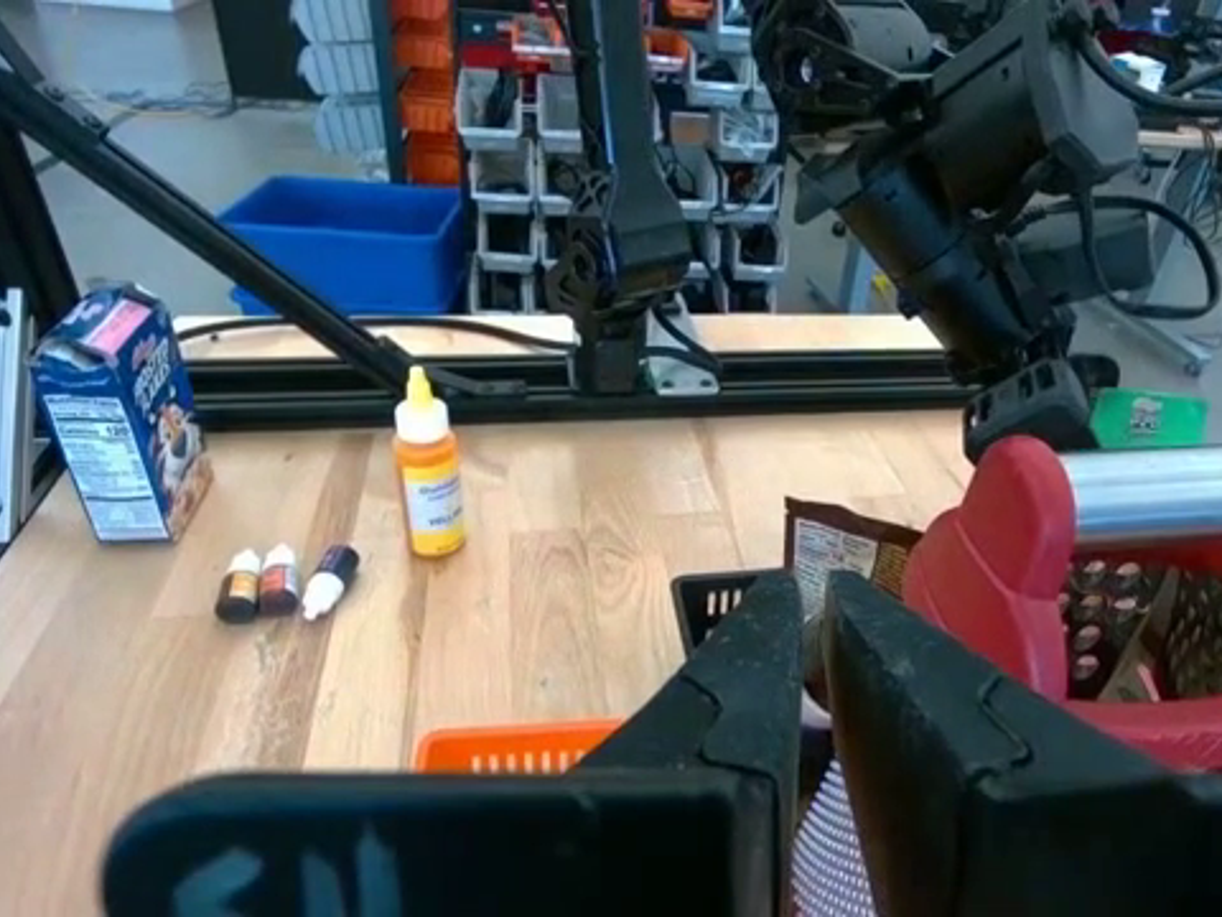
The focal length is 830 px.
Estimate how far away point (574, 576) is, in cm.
49.2
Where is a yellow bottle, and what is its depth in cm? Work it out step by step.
Pixel: (426, 444)
Edge pixels: (417, 367), (437, 554)
Size in pixels = sqrt((437 - 417)^2 + (554 - 367)^2) = 188 px
Physical size: about 11.2 cm
Depth = focal length * physical size / size in pixels = 830 * 11.2 / 188 = 49.4 cm
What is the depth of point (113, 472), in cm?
44.3
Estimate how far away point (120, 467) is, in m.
0.44
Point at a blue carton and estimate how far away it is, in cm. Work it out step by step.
Pixel: (108, 370)
Edge pixels: (86, 300), (158, 539)
Size in pixels = sqrt((158 - 86)^2 + (539 - 300)^2) = 250 px
Physical size: about 13.5 cm
Depth = focal length * physical size / size in pixels = 830 * 13.5 / 250 = 44.8 cm
